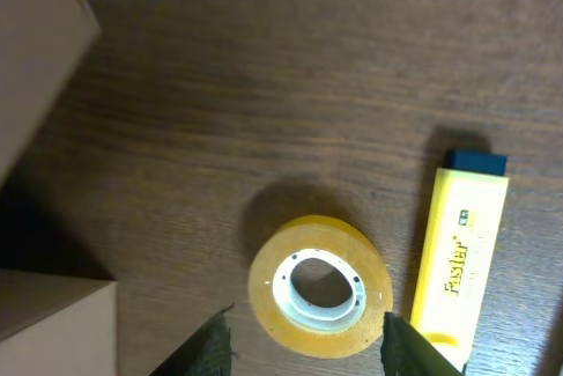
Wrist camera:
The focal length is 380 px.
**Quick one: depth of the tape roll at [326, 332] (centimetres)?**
15.1 centimetres, roughly.

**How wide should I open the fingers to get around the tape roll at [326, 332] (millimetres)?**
About 57 millimetres.

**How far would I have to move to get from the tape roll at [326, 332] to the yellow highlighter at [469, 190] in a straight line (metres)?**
My estimate is 0.079 metres.

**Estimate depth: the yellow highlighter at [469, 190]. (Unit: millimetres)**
Roughly 140 millimetres from the viewpoint.

